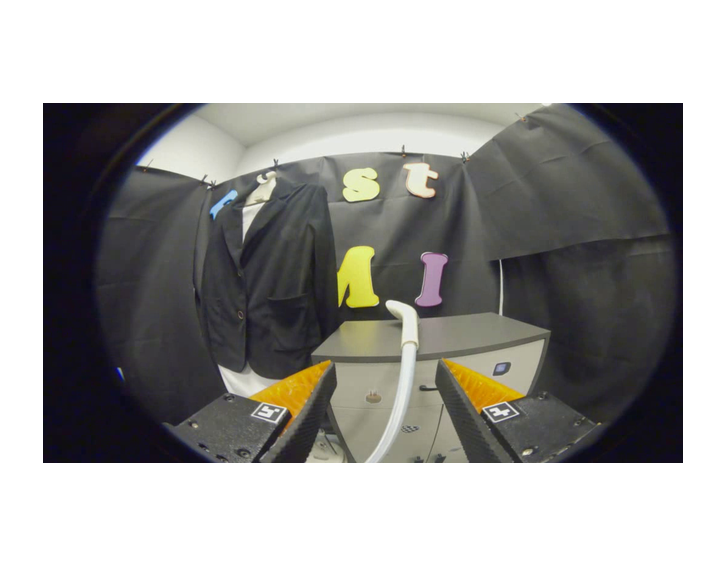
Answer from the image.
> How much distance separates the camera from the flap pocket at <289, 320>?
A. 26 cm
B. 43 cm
B
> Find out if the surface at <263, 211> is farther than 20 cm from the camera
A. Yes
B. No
A
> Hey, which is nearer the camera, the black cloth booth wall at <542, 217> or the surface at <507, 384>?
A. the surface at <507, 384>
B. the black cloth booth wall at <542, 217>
A
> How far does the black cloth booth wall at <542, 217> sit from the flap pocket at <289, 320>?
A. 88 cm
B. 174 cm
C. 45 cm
A
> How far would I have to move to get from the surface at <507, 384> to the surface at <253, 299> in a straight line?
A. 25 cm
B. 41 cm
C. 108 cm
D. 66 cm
D
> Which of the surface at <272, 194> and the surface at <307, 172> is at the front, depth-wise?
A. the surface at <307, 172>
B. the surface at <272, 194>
B
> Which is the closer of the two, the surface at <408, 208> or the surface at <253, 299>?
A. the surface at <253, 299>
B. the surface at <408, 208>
A
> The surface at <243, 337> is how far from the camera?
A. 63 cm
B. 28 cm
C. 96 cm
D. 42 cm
D
